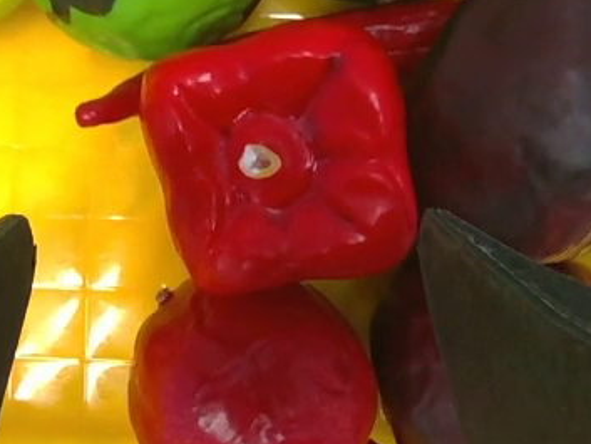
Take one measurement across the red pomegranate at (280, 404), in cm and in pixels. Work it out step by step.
True size: about 7.1 cm
Edges: (129, 402), (375, 406)
Apparent size = sqrt((375 - 129)^2 + (406 - 402)^2) = 246 px
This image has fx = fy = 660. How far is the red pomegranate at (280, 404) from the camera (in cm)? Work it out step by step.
Depth = focal length * true size / apparent size = 660 * 7.1 / 246 = 19.0 cm
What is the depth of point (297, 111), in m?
0.161
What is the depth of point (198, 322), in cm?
18.4
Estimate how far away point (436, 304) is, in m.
0.132
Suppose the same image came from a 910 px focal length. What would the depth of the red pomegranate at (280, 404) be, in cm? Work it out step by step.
Depth = focal length * true size / apparent size = 910 * 7.1 / 246 = 26.3 cm
